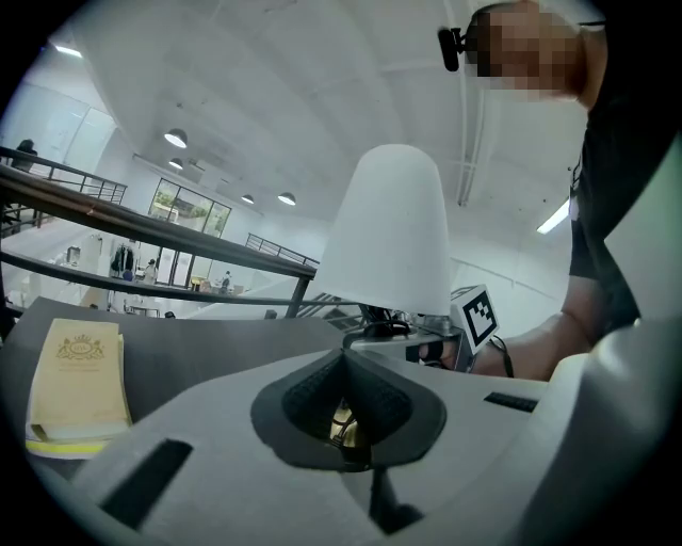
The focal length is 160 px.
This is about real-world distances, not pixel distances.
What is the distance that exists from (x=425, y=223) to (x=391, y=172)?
0.06 meters

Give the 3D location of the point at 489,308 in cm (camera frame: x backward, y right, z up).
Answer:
(-16.3, 19.4, -5.0)

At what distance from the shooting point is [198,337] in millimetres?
381

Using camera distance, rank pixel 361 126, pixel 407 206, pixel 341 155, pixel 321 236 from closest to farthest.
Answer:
pixel 407 206, pixel 361 126, pixel 341 155, pixel 321 236

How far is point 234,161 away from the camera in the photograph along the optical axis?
458.1cm

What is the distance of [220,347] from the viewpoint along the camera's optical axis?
39.5 centimetres

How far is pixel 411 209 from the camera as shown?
0.13 meters

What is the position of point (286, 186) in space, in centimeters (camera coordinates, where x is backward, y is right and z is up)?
(-559.5, -211.3, 325.3)

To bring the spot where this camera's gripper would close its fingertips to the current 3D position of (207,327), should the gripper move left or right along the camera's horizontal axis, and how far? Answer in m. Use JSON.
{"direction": "left", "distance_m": 0.471}

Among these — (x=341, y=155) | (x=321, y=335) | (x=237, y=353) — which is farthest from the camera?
(x=341, y=155)

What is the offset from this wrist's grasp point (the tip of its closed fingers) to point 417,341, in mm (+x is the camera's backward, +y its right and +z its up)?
(-39, 70, -20)

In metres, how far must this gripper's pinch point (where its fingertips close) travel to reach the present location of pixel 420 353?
0.09

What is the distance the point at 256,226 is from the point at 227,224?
1.33 m

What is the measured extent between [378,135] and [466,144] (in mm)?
1569

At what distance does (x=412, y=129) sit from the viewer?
81.03 inches

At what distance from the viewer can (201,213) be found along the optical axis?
18.128 ft

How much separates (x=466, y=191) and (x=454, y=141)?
110.1cm

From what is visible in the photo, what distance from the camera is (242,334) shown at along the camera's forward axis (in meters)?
0.52

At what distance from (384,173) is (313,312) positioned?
3726 mm

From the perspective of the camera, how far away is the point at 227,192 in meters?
5.68

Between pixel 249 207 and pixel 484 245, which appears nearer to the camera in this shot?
pixel 484 245

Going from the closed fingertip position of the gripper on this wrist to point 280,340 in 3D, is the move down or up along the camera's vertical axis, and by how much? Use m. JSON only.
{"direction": "down", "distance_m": 0.224}

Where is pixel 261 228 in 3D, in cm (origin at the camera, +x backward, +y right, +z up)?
(-680.2, -363.3, 192.0)

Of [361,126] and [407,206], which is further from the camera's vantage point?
[361,126]

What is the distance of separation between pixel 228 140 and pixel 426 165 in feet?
19.94

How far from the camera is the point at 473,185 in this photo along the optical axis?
7.628 feet

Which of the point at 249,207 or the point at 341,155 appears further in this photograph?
the point at 249,207
